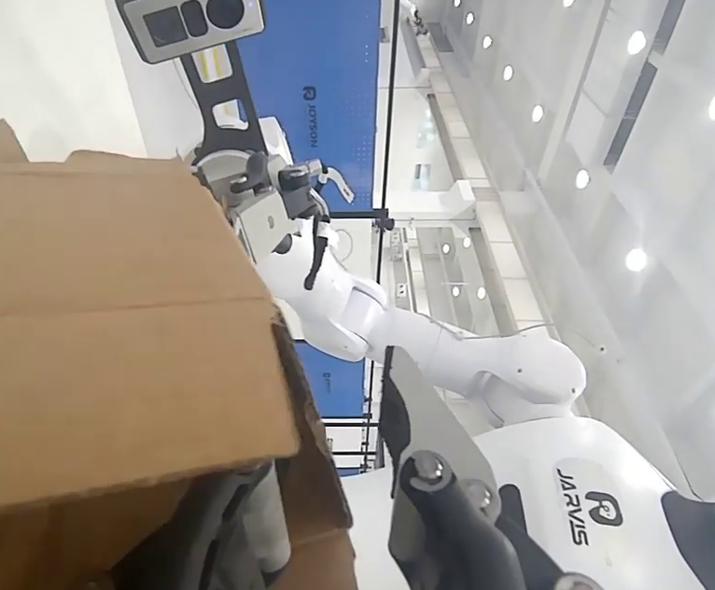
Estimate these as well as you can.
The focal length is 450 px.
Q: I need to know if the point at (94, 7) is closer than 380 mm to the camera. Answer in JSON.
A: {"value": false}
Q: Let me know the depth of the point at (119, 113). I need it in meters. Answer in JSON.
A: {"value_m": 0.574}
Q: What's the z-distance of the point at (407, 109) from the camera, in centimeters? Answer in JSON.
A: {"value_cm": 751.5}
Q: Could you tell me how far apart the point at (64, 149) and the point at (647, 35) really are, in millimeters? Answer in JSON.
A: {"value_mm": 5912}
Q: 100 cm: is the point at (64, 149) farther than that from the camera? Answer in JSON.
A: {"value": false}
